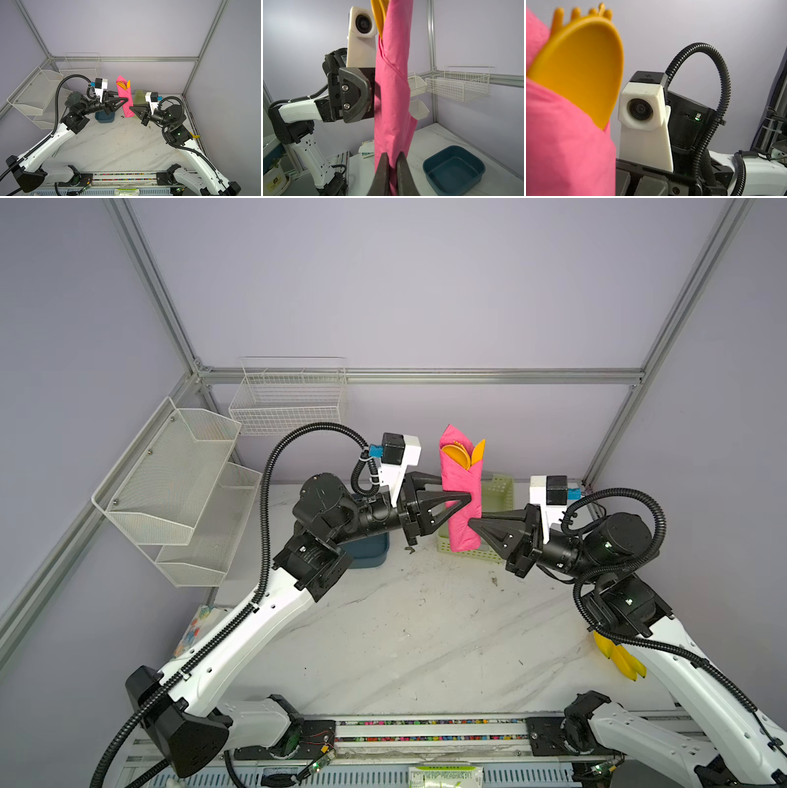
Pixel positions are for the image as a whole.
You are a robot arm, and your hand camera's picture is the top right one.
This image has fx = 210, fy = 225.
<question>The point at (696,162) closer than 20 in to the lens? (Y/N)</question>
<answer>Y</answer>
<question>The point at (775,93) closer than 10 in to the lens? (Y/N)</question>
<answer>N</answer>
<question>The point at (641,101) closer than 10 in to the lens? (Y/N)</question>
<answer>Y</answer>
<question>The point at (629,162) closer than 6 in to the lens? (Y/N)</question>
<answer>N</answer>
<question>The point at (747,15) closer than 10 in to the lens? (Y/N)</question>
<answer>N</answer>
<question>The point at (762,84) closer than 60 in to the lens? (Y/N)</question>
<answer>Y</answer>
